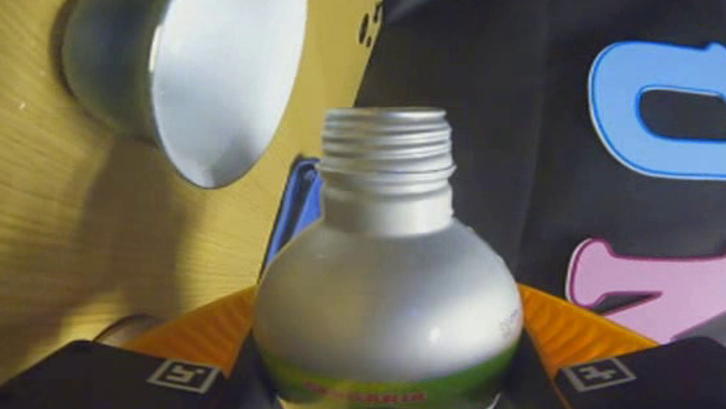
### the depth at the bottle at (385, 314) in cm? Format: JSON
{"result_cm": 8.4}

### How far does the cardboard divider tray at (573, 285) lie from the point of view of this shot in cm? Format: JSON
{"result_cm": null}

